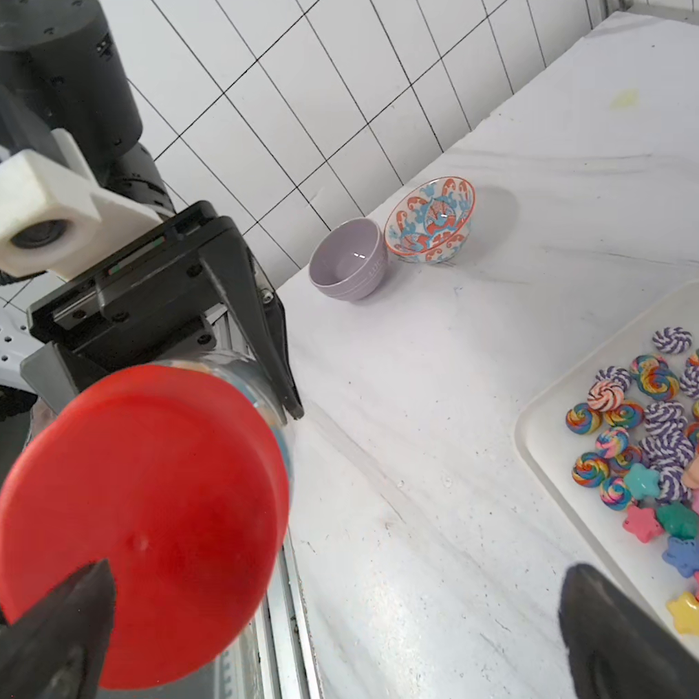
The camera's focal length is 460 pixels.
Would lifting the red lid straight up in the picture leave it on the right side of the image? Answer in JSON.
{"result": "no"}

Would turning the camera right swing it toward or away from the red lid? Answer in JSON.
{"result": "away from"}

